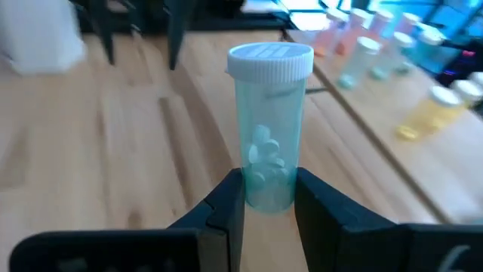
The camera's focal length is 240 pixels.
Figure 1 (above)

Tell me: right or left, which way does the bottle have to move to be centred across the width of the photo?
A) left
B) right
A
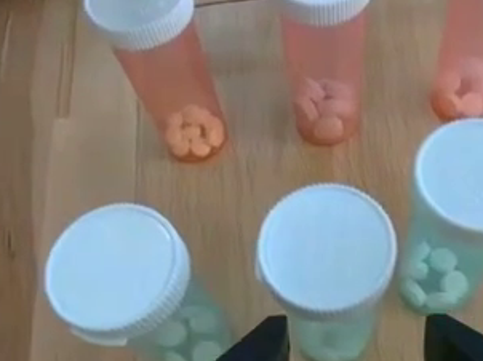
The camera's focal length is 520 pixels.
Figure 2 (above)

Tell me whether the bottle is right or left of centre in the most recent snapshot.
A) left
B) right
A
